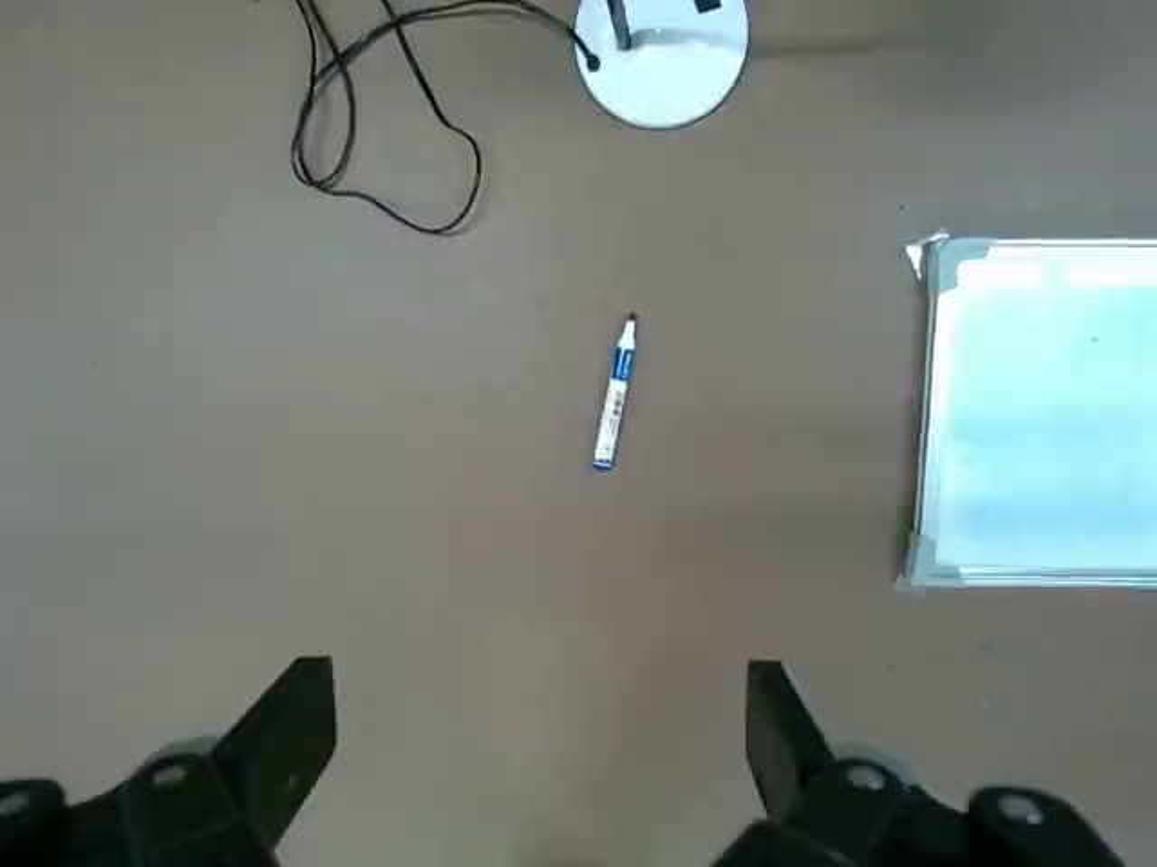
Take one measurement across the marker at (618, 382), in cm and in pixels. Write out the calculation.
Real size ≈ 13.8 cm
Edges: (601, 470), (632, 313)
Size in the image = √((632 − 601)² + (470 − 313)²) = 160 px
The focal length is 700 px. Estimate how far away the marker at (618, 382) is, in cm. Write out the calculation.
Depth = focal length × real size / size in the image = 700 × 13.8 / 160 = 60.4 cm
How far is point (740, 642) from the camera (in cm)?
63.8
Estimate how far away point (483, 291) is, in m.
0.60
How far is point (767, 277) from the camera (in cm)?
59.1
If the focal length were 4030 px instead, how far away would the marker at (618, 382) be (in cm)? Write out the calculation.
Depth = focal length × real size / size in the image = 4030 × 13.8 / 160 = 347.6 cm
